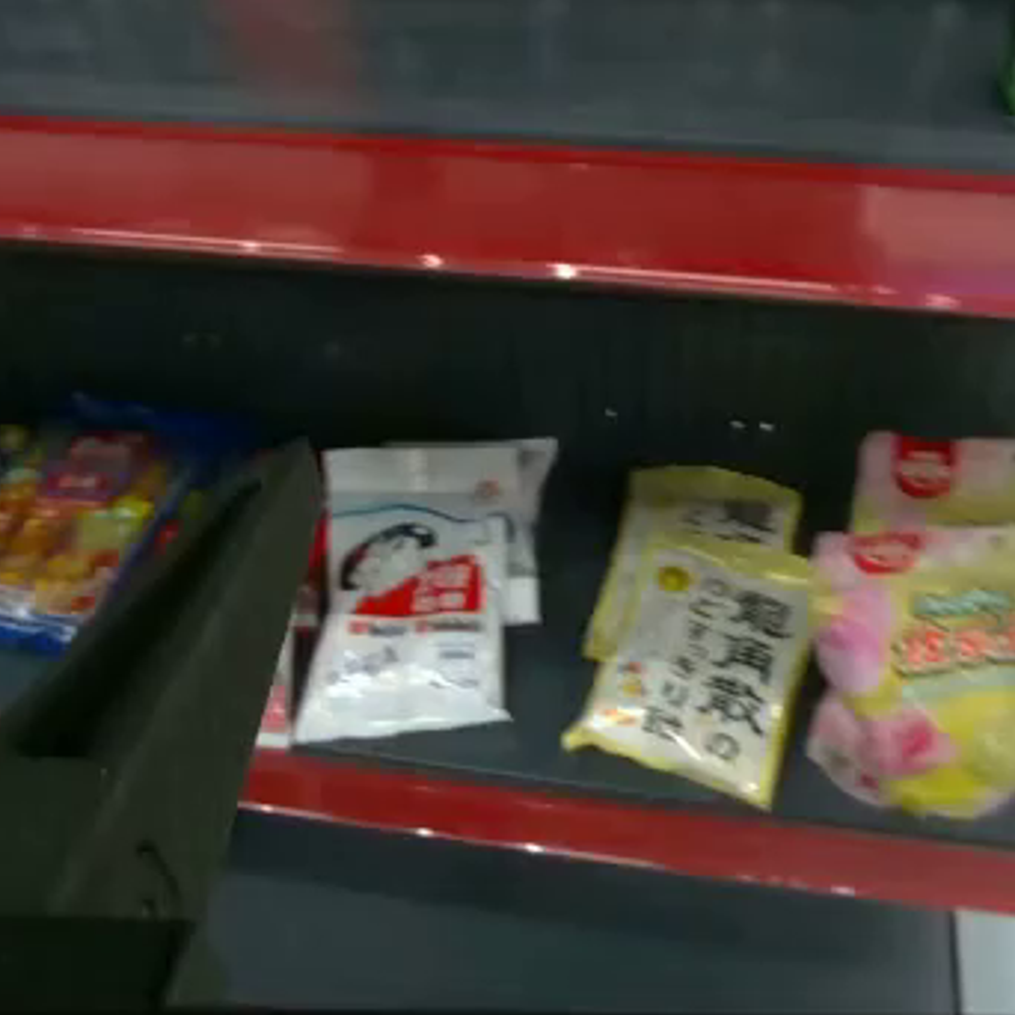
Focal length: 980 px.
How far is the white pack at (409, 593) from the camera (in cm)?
67.8
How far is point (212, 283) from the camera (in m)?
0.745
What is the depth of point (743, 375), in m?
0.732
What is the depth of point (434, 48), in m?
0.363
